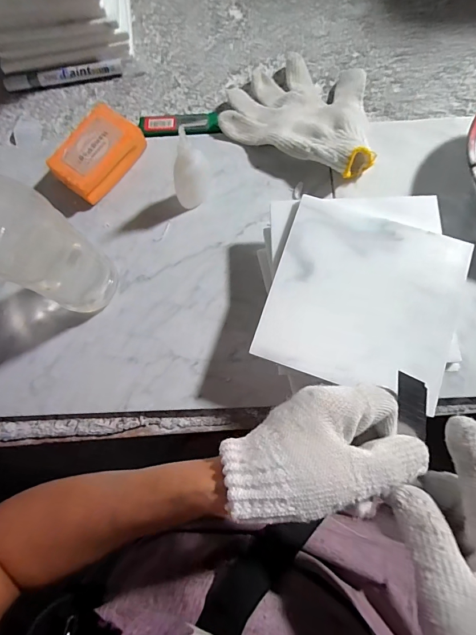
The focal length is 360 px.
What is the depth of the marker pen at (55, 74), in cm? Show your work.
Edge pixels: (4, 85), (122, 67)
Actual size parallel to the image plane ≈ 14.6 cm
Size in the image = √((122 − 4)² + (85 − 67)²) = 119 px
Distance = focal length × actual size / size in the image = 360 × 14.6 / 119 = 44.2 cm
